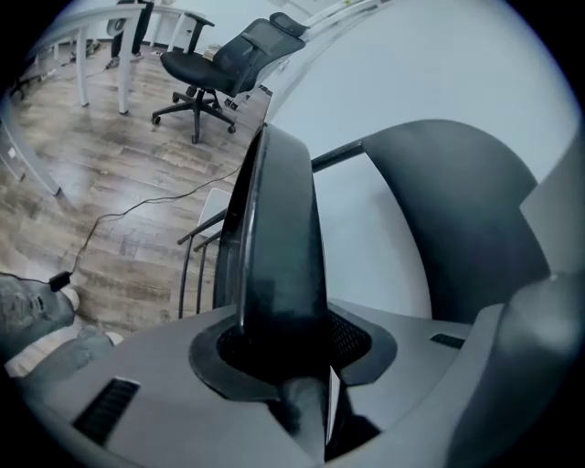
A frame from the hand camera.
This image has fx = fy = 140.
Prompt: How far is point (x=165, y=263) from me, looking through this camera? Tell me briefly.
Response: 21.2 in from the camera.

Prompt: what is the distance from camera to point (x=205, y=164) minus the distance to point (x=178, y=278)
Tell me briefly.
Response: by 10.2 in

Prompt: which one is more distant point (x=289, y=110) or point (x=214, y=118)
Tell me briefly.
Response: point (x=214, y=118)

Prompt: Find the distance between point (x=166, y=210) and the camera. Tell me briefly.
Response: 23.7 in from the camera.

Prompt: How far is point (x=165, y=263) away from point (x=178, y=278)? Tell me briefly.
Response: Close to 3.9 in.

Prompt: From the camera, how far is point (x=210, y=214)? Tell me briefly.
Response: The camera is 27.0 in from point (x=210, y=214).

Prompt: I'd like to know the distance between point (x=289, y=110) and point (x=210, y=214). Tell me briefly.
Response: Close to 32.9 in.

